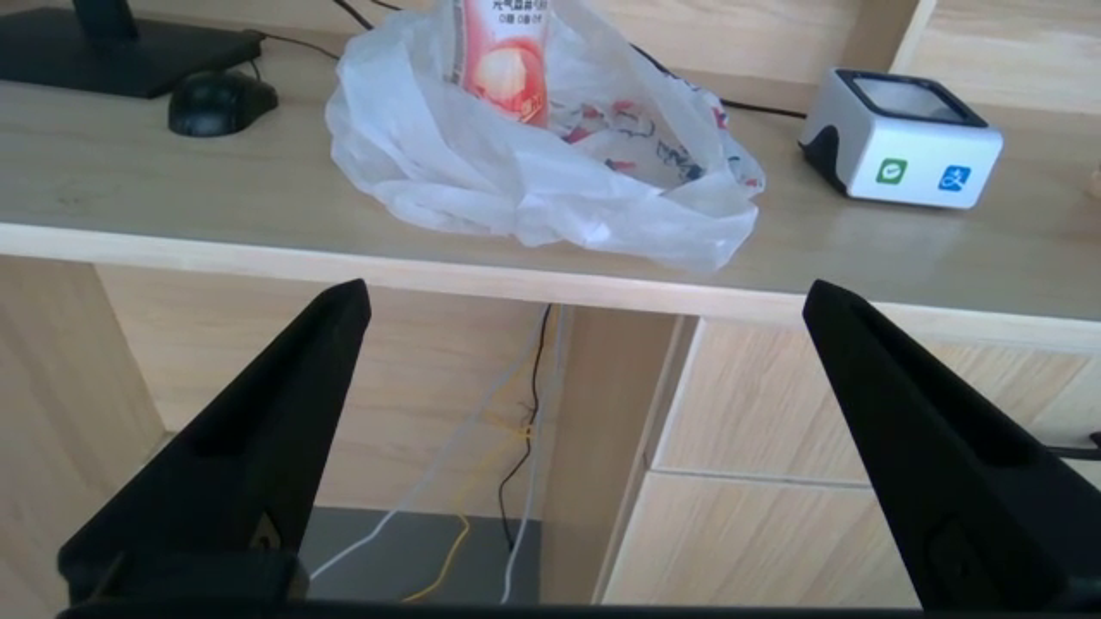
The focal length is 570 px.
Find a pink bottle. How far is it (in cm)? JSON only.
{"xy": [513, 78], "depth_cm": 35.0}
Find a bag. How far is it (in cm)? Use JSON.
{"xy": [632, 181], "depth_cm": 23.9}
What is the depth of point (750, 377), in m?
0.343
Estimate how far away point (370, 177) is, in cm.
34.4
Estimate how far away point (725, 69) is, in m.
0.714
